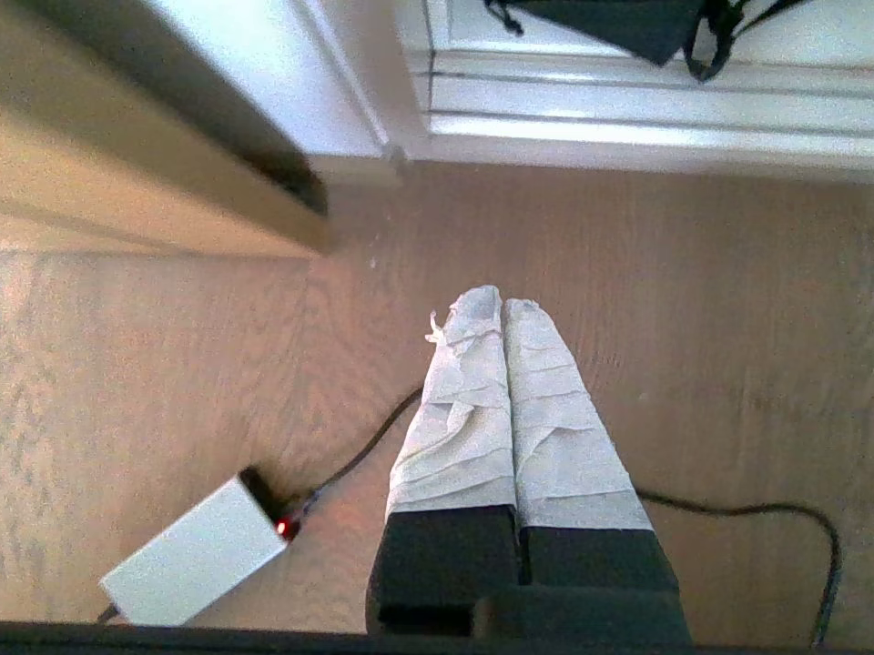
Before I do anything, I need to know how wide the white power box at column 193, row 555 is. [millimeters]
102
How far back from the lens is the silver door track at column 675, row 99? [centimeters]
62.8
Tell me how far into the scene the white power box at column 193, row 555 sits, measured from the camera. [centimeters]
67.3
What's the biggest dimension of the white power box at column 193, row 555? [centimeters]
22.0
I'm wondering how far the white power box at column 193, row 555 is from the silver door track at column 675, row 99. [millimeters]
738
